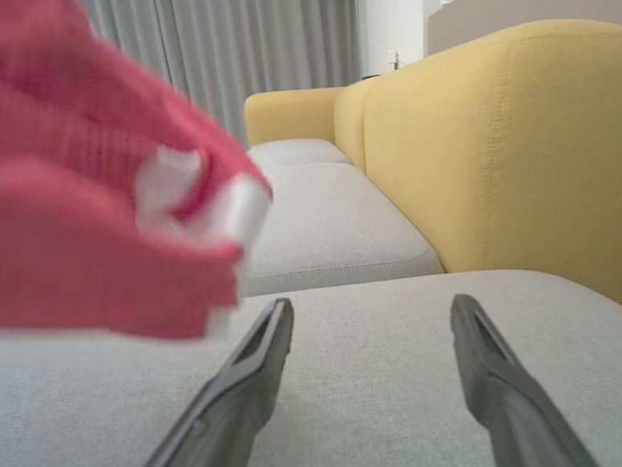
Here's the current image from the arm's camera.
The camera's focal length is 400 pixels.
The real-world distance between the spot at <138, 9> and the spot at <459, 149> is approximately 351 centimetres.
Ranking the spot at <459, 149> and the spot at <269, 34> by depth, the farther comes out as the spot at <269, 34>.
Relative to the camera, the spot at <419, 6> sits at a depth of 174 centimetres.
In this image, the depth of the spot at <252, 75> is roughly 351 centimetres.
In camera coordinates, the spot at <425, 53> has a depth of 174 centimetres.
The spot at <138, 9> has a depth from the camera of 337 centimetres.
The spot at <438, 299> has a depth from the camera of 42 centimetres.
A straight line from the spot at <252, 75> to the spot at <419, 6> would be 203 centimetres long.
